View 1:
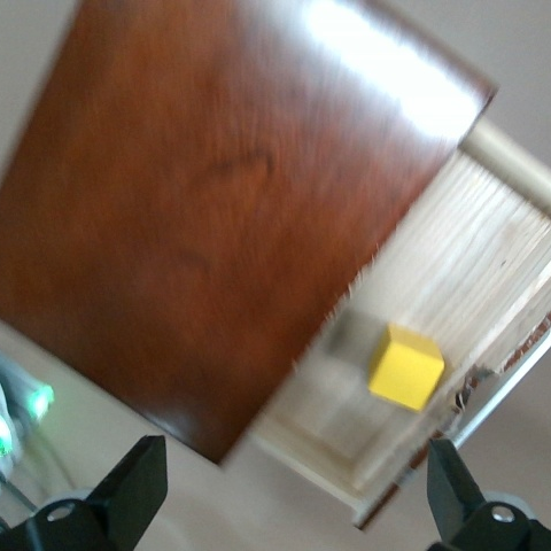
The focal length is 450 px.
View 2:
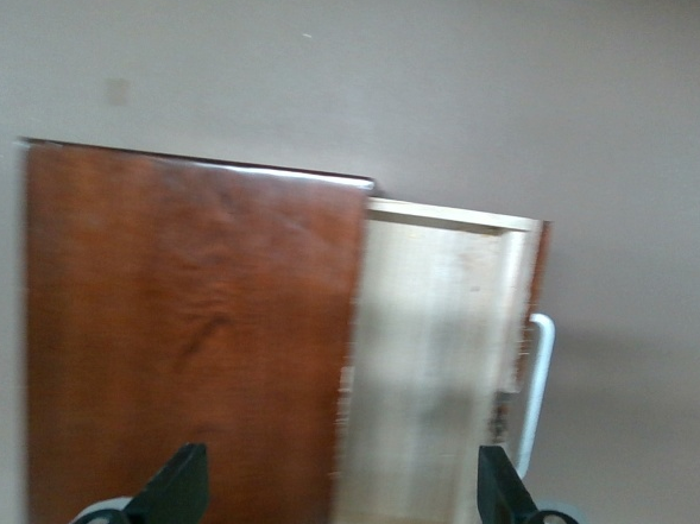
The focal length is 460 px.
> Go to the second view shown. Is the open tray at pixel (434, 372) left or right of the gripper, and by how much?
Right 6.9 cm
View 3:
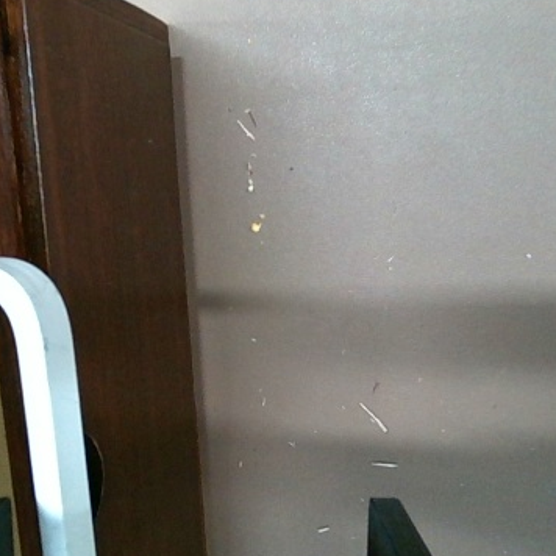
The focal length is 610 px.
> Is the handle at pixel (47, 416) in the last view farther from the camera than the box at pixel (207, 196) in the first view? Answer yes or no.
No
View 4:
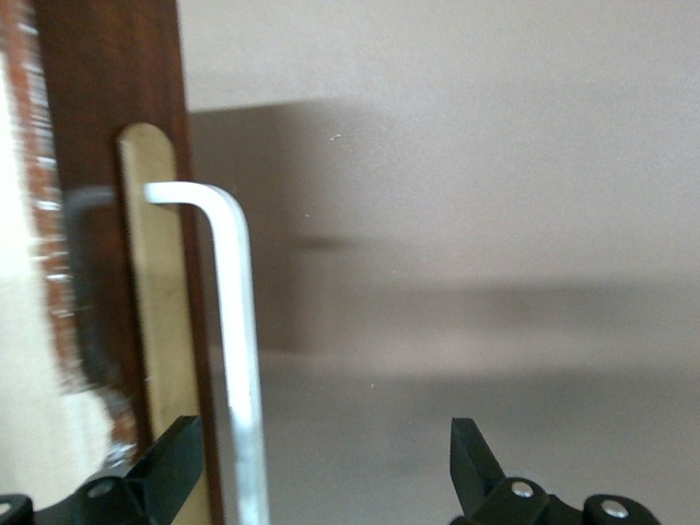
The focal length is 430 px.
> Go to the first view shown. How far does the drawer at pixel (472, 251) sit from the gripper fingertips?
Roughly 27.3 cm
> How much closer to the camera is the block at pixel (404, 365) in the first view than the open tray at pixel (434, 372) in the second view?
7.9 cm
